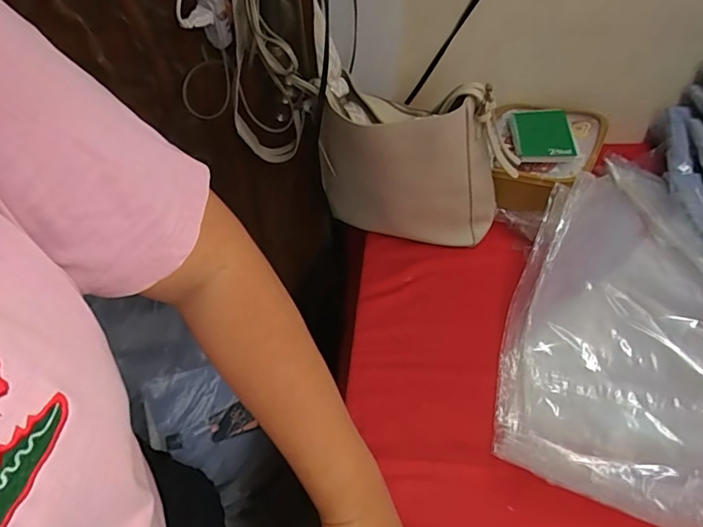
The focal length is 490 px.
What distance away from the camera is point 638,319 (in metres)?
0.59

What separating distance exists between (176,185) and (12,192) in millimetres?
94

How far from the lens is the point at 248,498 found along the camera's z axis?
887 millimetres

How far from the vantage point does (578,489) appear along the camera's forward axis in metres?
0.45

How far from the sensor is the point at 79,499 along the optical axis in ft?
0.72

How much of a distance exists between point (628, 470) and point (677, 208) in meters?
0.38

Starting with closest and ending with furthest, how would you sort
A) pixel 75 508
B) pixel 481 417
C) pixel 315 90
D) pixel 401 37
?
1. pixel 75 508
2. pixel 481 417
3. pixel 315 90
4. pixel 401 37

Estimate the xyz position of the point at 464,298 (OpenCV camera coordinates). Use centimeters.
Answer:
(14.4, 4.5, 63.1)

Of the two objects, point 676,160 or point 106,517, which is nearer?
point 106,517

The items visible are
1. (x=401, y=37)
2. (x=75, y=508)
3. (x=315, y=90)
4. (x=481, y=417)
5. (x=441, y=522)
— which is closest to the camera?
(x=75, y=508)

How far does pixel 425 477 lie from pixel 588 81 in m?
0.78

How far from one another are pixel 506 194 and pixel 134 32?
611 millimetres

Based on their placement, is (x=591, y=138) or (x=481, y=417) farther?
(x=591, y=138)

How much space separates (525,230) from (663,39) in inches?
15.17

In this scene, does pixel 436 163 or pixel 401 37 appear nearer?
pixel 436 163

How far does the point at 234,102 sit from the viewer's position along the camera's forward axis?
0.69m

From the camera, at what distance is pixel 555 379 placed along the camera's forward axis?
538 mm

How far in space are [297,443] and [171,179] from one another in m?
0.21

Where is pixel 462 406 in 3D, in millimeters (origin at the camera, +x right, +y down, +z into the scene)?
(121, 155, 536)

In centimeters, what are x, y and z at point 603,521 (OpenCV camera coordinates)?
(22.7, 23.3, 44.7)

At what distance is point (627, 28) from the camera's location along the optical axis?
0.77m

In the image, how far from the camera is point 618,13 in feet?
2.43

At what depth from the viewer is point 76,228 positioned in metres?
0.26
